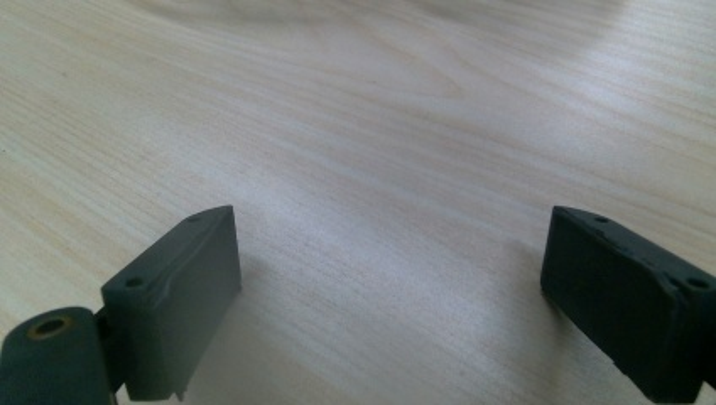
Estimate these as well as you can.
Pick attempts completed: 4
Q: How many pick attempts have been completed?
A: 4 pick attempts
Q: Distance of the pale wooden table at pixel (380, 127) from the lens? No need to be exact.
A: It's about 13 centimeters away.
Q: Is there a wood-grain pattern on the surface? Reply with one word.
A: Yes
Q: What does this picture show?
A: Two dark gripper fingers are held open over a pale wood-grain surface with nothing between them.
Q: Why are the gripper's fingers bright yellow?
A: They aren't yellow; they're black.
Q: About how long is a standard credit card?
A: A standard credit card is about 8.6 centimetres long.
